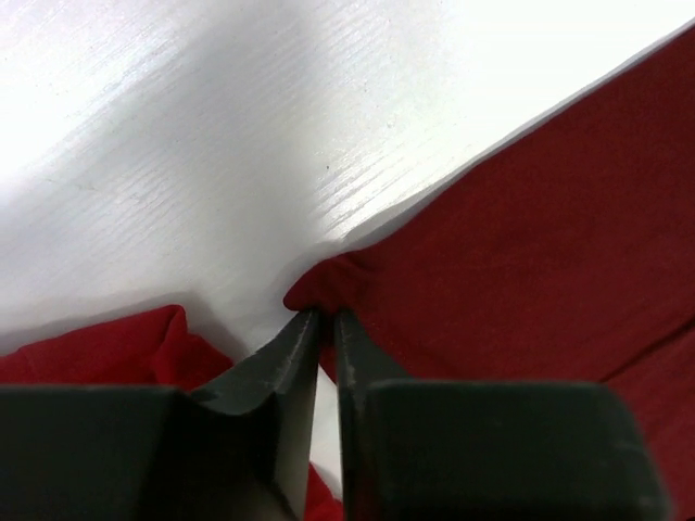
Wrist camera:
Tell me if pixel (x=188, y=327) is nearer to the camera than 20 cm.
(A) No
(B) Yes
B
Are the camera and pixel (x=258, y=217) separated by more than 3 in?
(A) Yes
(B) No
A
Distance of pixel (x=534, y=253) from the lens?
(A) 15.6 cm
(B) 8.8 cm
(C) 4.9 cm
A
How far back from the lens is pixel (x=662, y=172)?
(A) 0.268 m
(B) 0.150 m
B
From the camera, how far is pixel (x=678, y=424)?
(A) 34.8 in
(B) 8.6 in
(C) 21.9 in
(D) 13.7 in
B
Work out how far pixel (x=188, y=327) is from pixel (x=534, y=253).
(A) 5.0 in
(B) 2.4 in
A
